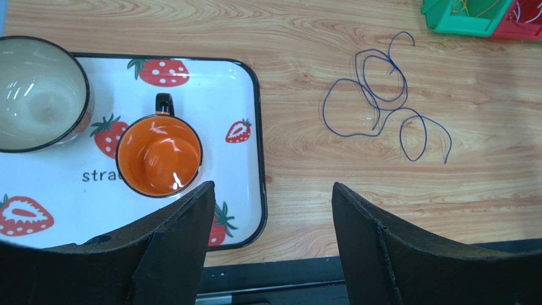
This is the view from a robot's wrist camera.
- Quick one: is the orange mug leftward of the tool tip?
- Yes.
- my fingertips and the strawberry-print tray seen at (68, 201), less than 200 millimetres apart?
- No.
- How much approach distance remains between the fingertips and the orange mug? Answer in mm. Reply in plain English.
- For the fingertips to be even with the orange mug, the arm must advance 146 millimetres.
